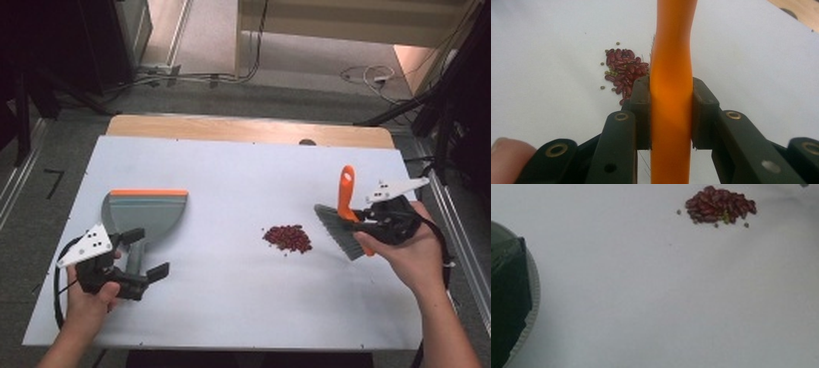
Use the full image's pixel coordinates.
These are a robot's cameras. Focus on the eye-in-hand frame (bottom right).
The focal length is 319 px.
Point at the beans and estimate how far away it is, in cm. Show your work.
Position in the image: (721, 205)
Edge pixels: (686, 202), (756, 211)
Apparent span = sqrt((756 - 686)^2 + (211 - 202)^2) = 71 px
True span ≈ 8.5 cm
Depth = focal length * true span / apparent span = 319 * 8.5 / 71 = 38.2 cm
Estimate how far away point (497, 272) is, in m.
0.073
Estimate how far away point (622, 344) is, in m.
0.199
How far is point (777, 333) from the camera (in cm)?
23.2
